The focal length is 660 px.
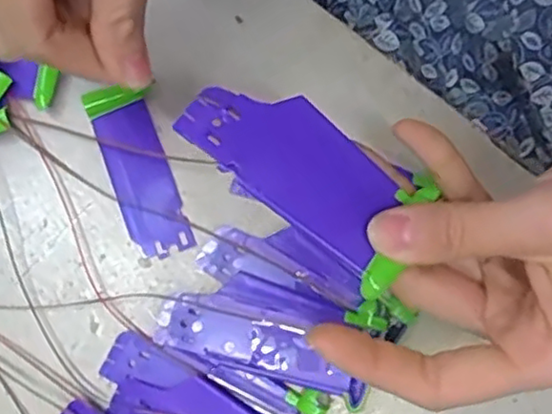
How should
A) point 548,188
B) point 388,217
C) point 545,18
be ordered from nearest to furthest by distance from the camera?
point 548,188
point 388,217
point 545,18

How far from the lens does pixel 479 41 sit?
403mm

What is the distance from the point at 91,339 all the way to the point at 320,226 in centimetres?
12.3

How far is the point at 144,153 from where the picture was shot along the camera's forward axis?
0.956 ft

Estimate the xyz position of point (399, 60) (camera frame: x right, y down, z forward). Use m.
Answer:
(0.079, -0.093, 0.419)

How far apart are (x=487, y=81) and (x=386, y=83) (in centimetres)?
15.1

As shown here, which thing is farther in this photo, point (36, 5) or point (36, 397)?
point (36, 397)

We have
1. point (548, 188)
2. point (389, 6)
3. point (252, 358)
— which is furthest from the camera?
point (389, 6)

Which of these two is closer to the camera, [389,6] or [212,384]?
[212,384]

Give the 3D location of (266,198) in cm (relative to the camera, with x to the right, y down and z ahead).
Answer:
(-0.3, -0.3, 22.2)

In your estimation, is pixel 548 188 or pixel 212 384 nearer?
pixel 548 188

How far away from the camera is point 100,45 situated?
213mm

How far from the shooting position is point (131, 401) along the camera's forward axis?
272mm

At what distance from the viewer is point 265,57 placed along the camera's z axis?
30.1 centimetres

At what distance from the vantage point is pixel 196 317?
0.899 ft

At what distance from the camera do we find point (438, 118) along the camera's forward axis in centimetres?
29.6

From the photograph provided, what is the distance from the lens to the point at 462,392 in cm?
20.7

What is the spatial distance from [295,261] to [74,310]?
0.320ft

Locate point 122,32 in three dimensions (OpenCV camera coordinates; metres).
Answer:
(-0.049, -0.056, 0.211)

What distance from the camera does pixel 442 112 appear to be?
0.298 m

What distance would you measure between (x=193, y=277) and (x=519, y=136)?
0.252 metres

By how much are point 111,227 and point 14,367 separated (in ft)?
0.235

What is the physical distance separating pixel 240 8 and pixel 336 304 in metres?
0.143
